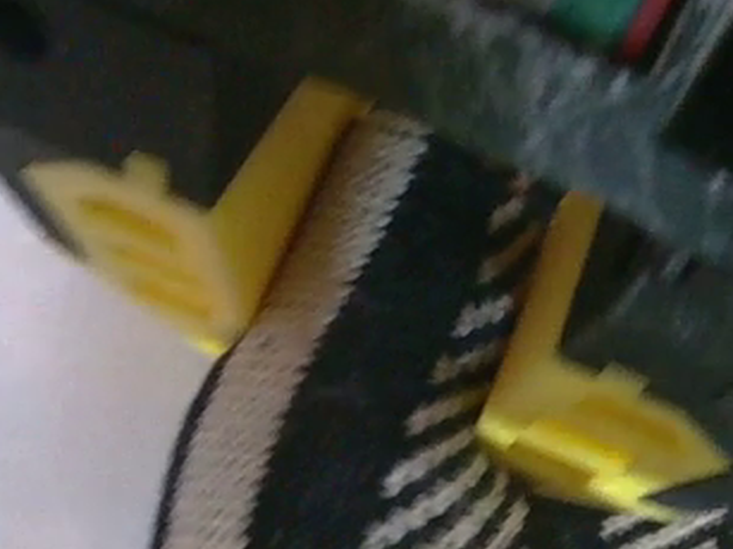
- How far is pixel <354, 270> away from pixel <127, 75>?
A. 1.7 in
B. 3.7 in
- A
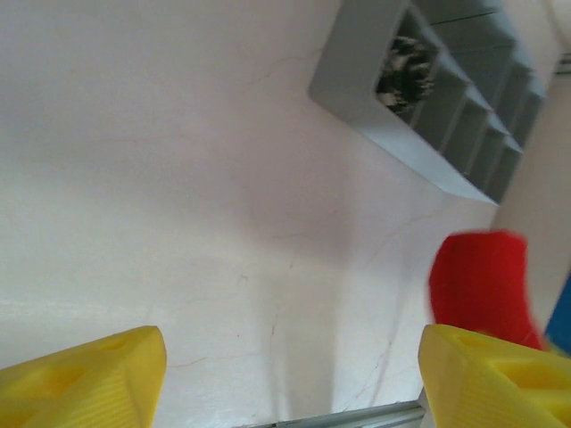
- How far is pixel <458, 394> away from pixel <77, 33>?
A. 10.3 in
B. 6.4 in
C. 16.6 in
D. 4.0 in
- A
